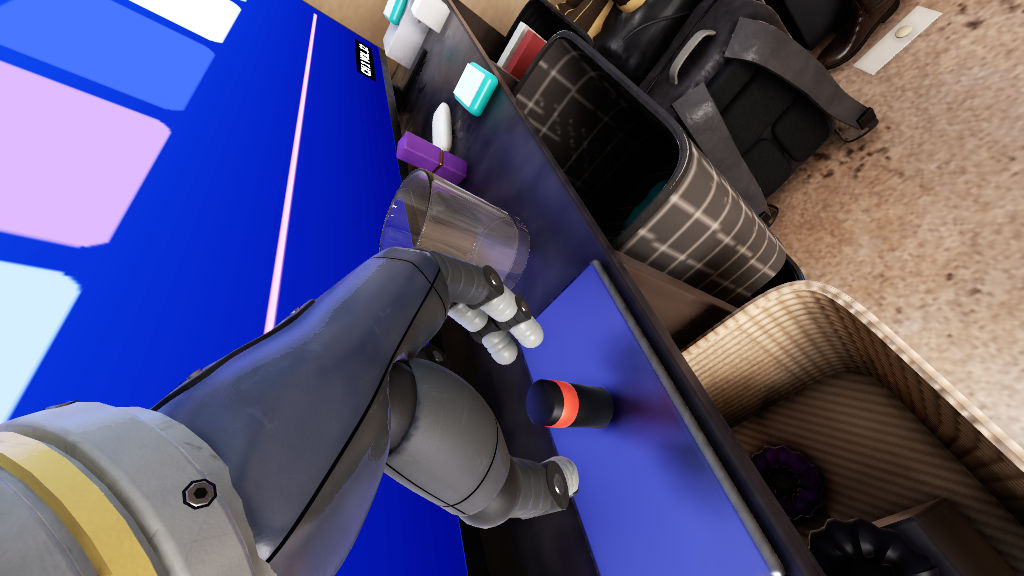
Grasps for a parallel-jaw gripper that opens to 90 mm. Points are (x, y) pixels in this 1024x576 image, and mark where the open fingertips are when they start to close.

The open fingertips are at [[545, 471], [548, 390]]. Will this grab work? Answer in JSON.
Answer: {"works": false, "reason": "slips"}

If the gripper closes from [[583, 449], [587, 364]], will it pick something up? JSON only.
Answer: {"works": true}

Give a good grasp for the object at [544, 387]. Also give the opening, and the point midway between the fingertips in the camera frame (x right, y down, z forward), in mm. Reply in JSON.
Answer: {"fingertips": [[580, 449], [583, 363]], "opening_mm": 44, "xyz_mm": [37, 62, 210]}

